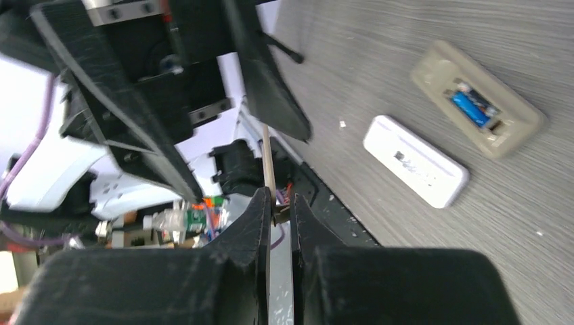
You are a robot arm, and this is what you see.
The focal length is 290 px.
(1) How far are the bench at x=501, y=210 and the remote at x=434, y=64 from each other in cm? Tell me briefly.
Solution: approx 15.1 cm
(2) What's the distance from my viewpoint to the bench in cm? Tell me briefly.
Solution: Maybe 26.0 cm.
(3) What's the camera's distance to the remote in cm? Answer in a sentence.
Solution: The remote sits about 29.2 cm away.
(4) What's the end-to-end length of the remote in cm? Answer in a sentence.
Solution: It's about 12.6 cm long.
